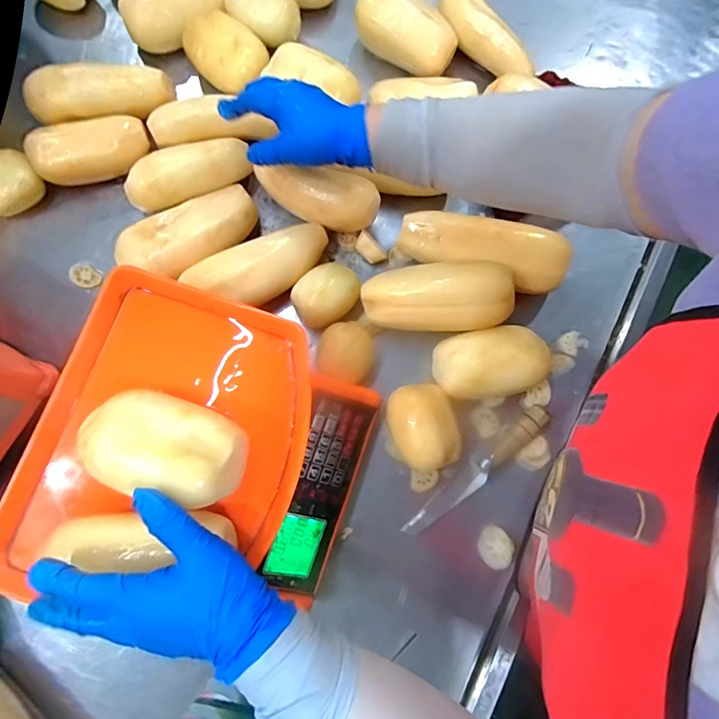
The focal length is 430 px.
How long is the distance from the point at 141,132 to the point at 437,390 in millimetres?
457

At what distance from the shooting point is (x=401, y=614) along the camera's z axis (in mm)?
473

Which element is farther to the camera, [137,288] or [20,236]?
[20,236]

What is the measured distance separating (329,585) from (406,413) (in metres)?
0.212

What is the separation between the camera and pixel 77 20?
0.588 meters

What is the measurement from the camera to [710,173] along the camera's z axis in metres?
0.243

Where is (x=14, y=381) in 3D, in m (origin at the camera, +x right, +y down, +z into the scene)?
(-0.353, 0.022, 0.438)

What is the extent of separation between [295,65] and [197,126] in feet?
0.455

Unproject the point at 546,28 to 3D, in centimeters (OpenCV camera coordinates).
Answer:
(26.0, -46.2, 59.8)

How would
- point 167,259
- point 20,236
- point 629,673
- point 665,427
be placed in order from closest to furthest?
point 629,673, point 665,427, point 167,259, point 20,236

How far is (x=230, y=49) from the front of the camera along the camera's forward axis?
1.715 ft

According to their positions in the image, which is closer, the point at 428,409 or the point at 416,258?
the point at 428,409

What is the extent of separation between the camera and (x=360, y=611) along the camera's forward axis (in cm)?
46.8

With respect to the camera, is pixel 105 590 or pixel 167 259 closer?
pixel 105 590

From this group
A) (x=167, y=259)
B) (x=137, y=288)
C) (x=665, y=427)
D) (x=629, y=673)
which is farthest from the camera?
(x=167, y=259)

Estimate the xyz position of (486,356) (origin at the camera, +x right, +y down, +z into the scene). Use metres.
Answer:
(0.131, -0.003, 0.441)

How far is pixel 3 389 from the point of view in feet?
1.408

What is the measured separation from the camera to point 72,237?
1.742ft

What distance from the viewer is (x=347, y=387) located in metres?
0.444

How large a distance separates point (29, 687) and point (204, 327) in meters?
0.408

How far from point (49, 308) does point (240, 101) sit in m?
0.341

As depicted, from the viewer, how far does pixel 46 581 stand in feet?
0.916

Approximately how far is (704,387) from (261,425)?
0.314 m
